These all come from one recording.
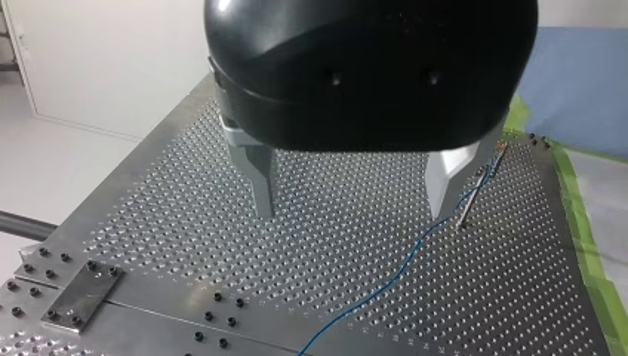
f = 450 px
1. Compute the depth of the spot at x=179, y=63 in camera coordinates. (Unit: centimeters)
The depth is 166.6 cm.
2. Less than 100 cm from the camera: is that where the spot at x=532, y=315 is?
Yes
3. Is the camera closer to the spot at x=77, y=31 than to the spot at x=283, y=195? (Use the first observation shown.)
No
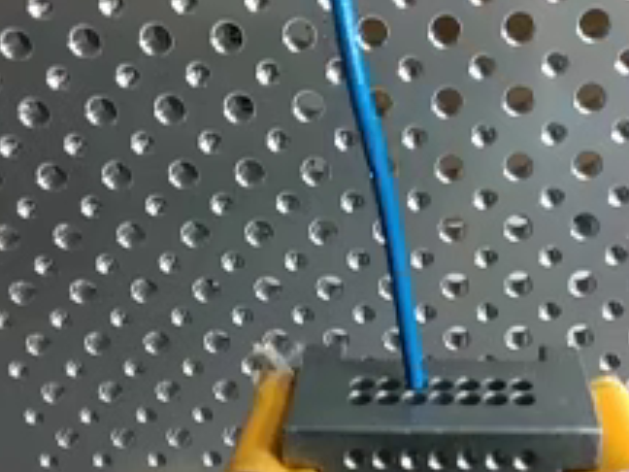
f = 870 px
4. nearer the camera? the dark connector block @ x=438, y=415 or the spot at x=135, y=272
The closer one is the dark connector block @ x=438, y=415.
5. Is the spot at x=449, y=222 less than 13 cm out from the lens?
No
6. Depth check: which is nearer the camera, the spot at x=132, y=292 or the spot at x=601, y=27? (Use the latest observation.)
The spot at x=601, y=27 is closer.
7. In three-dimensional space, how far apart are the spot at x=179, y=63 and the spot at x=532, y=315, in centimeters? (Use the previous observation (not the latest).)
That's roughly 146.1 cm.
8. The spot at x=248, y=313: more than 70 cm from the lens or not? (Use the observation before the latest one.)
No
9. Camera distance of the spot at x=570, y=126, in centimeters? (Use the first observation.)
I'd say 121.5 cm.
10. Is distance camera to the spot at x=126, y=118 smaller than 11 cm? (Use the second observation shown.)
No
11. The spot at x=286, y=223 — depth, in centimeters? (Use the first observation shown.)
Estimated at 72.2 cm.
